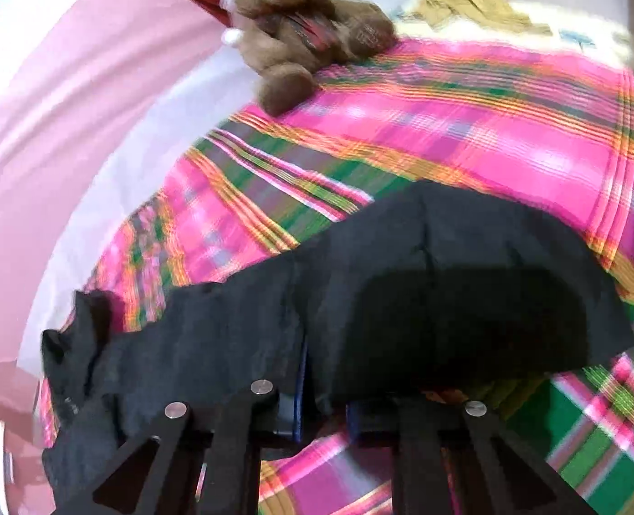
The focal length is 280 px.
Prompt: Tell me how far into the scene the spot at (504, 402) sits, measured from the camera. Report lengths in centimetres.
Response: 10.9 cm.

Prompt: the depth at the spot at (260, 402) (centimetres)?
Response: 6.9 cm.

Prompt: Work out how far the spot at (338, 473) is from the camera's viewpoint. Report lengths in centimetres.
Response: 13.4 cm.

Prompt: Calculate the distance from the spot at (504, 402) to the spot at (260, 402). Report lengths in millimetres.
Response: 127 mm.

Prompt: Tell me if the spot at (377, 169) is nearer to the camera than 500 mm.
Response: Yes.

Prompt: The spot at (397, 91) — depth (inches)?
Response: 13.8 in.

